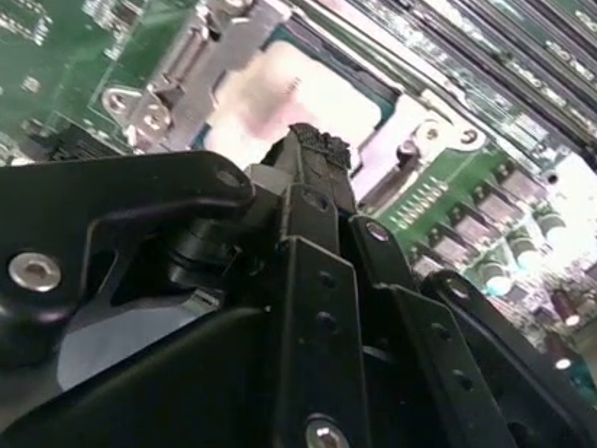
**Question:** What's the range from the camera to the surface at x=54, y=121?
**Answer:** Around 180 mm.

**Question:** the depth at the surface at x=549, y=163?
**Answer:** Around 182 mm.

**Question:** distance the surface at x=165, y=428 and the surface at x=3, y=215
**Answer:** Around 35 mm.

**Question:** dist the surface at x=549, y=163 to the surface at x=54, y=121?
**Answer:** Around 158 mm.

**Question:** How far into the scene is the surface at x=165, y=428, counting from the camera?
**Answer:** Around 64 mm.

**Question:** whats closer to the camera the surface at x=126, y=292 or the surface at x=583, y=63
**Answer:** The surface at x=126, y=292.

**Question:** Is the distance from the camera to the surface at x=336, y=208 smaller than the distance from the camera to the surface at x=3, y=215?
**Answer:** No.

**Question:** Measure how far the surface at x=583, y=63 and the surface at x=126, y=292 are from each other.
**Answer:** Around 138 mm.

